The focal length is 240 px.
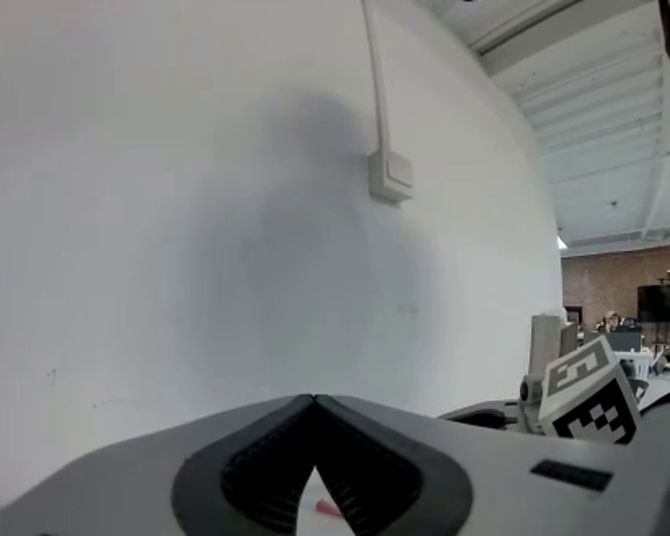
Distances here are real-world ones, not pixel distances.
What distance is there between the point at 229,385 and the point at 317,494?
247 millimetres

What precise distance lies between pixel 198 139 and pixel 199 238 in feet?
0.489

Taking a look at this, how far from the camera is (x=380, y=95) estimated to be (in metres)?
0.522

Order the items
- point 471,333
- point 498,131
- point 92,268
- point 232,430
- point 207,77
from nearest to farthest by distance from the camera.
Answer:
point 232,430 < point 92,268 < point 207,77 < point 471,333 < point 498,131

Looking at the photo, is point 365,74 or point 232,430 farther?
point 365,74

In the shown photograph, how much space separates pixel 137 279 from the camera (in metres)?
0.249

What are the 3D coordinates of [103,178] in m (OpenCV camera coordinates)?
(-0.293, -0.118, 0.229)

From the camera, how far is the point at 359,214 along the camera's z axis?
445 millimetres

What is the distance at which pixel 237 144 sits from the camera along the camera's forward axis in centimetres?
33.2

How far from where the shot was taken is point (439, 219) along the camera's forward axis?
58.4cm

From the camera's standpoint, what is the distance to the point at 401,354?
0.471m

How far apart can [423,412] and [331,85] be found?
73.5cm

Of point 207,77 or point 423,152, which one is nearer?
point 207,77

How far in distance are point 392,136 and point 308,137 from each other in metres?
0.227

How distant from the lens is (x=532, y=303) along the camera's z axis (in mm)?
967

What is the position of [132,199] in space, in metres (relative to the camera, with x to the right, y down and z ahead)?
(-0.255, -0.090, 0.250)

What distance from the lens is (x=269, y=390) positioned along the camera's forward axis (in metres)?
0.325

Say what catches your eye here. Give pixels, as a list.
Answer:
- pink stick (330, 510)
